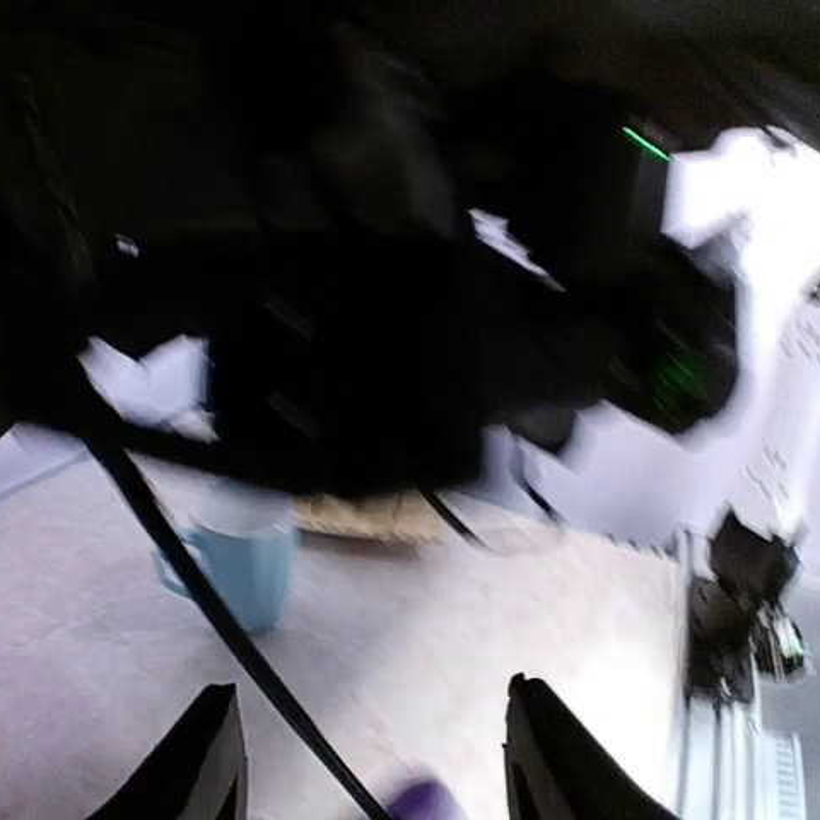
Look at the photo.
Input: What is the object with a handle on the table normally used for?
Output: It is normally used for drinking hot drinks such as coffee or tea.
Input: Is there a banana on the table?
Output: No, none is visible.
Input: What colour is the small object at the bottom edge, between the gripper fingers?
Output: It is purple.
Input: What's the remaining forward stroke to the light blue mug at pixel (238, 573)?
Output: Around 280 mm.
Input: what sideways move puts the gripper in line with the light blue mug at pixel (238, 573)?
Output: 97 mm to the left.
